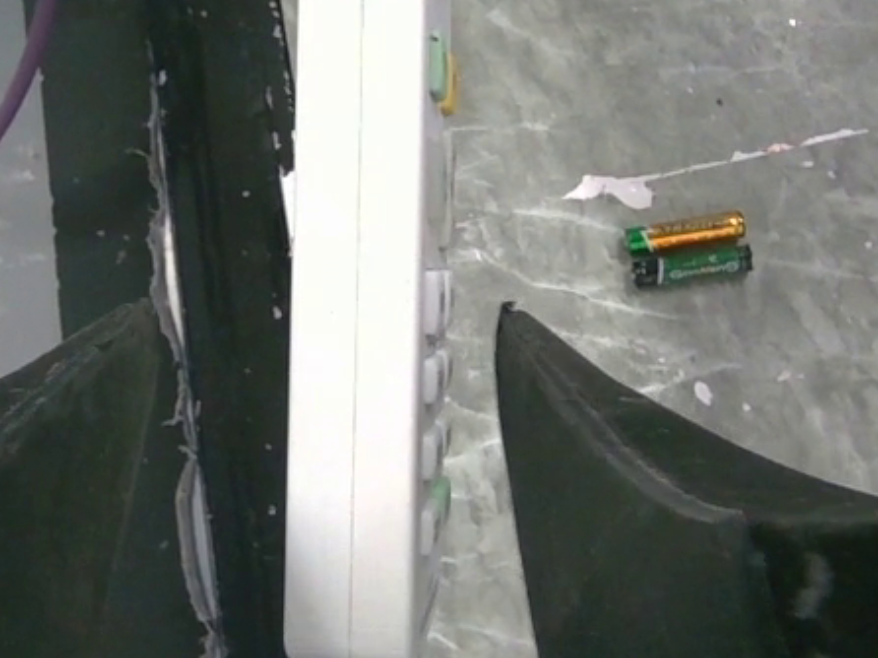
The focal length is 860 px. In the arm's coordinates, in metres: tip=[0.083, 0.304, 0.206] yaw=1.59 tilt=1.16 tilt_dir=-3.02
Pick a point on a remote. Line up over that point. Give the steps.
Remote: at (365, 324)
Going straight down, the gripper lands at: (457, 405)
Offset right in the picture ≈ 0.014 m (measured in the arm's xy plane; from this camera angle, the point appears left of the landing spot)
Offset up in the picture ≈ -0.004 m
Picture right, in the arm's axes = (cos(yaw), sin(yaw)) = (cos(1.59), sin(1.59)) = (-0.019, 1.000)
Picture up, in the arm's axes = (-sin(yaw), cos(yaw)) = (-1.000, -0.019)
Move = offset right · picture right + offset up · picture up = 0.014 · (-0.019, 1.000) + (-0.004) · (-1.000, -0.019) = (0.004, 0.014) m
Target = tip + move = (0.083, 0.304) + (0.004, 0.014) = (0.087, 0.318) m
Distance to move = √(0.004² + 0.014²) = 0.015 m
Lined up before moving (within 0.02 m)? 0.015 < 0.02, so yes
